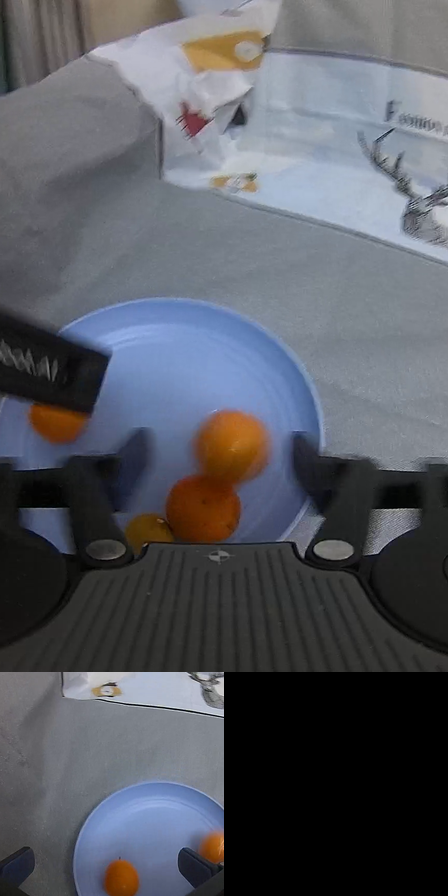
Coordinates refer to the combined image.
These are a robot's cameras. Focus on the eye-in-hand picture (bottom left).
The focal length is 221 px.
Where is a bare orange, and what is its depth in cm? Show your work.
Position in the image: (122, 880)
Edge pixels: (103, 879), (139, 879)
Apparent span = 139 − 103 = 36 px
Physical span ≈ 3.4 cm
Distance = focal length × physical span ÷ apparent span = 221 × 3.4 ÷ 36 = 20.9 cm
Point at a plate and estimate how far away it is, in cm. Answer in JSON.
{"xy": [161, 802], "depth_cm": 25.8}
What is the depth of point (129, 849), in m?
0.23
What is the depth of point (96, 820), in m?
0.23
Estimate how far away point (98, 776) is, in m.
0.29
